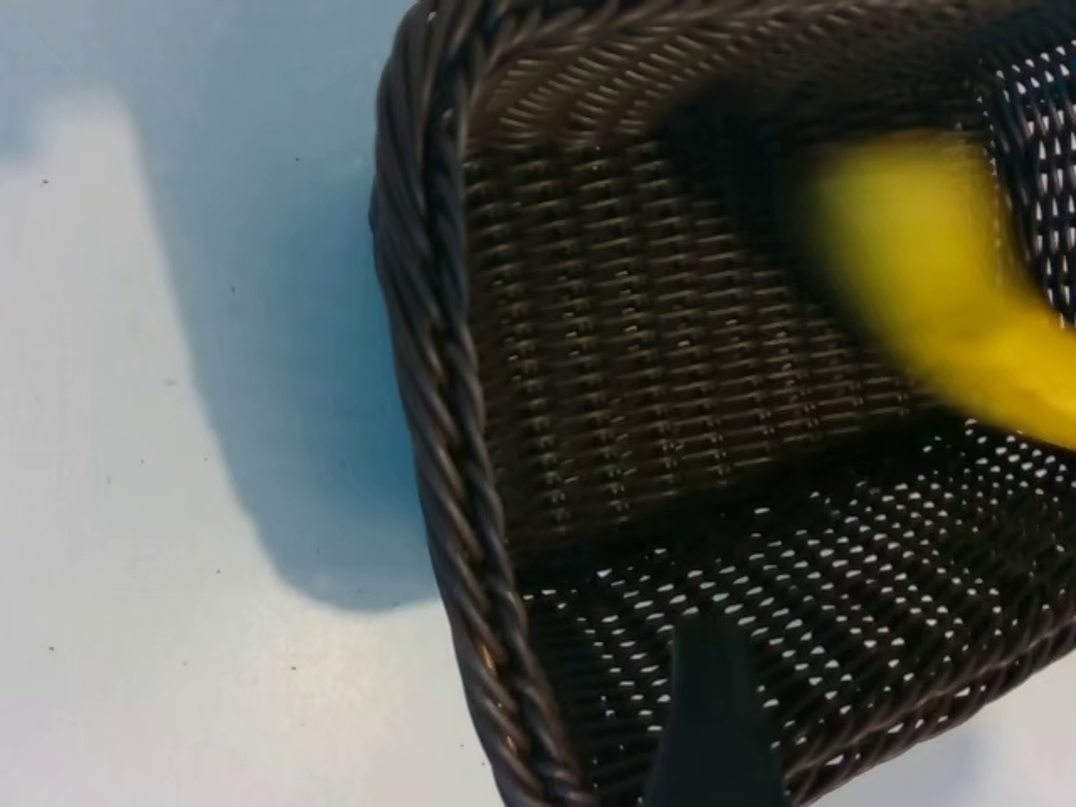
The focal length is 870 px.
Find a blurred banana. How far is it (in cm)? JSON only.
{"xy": [942, 284], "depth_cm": 24.2}
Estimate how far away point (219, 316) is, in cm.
19.5
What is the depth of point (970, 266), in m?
0.243
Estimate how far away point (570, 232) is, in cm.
21.5
